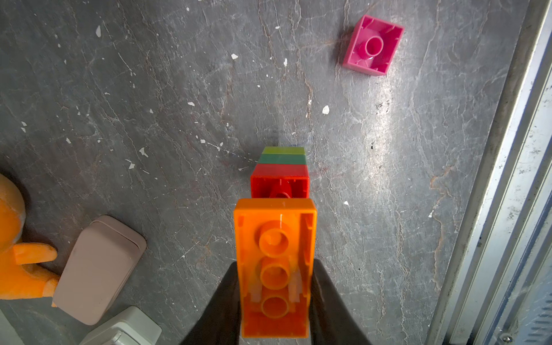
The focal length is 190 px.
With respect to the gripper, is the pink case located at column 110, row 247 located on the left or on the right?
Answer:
Left
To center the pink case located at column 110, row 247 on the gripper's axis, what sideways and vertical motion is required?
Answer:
Left 0.193 m, down 0.095 m
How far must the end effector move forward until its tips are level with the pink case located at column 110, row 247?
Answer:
0.099 m
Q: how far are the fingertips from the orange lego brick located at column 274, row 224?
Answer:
0.034 m
